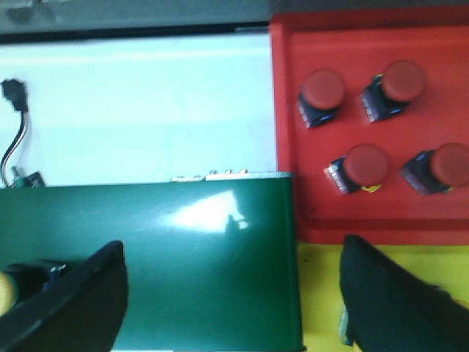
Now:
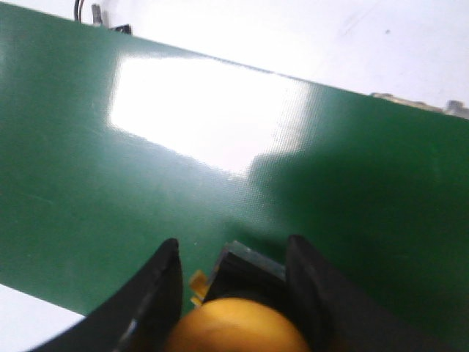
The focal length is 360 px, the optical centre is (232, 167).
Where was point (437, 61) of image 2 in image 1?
[226, 141]
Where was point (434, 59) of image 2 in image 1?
[223, 140]
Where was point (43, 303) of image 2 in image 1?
out of view
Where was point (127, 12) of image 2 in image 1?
[35, 164]
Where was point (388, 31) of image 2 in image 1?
[194, 132]
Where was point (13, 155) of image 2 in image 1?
out of view
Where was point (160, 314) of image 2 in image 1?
on the gripper
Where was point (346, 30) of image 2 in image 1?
[171, 137]
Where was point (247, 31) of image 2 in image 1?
[114, 153]
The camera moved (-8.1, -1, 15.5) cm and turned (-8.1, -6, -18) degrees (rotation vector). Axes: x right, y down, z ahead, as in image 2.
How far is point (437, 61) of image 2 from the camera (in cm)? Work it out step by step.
In image 1: (226, 141)
Lens distortion: small
Without the rotation = (226, 141) rotated by (8.1, 6, 18) degrees = (280, 95)
Shift in x = 280 - 437 = -157 px
Pixels from centre = 280 - 232 = 48 px
Depth = (focal length * move right - pixels from centre * move ahead) / shift = (360 * (-8.1) - 48 * 15.5) / (-157) = (-2916 - 744) / (-157) = -3660 / (-157) = 23.3 cm
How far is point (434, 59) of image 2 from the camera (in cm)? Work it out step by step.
In image 1: (223, 140)
Lens distortion: small
Without the rotation = (223, 140) rotated by (8.1, 6, 18) degrees = (278, 93)
Shift in x = 278 - 434 = -156 px
Pixels from centre = 278 - 232 = 46 px
Depth = (focal length * move right - pixels from centre * move ahead) / shift = (360 * (-8.1) - 46 * 15.5) / (-156) = (-2916 - 713) / (-156) = -3629 / (-156) = 23.3 cm
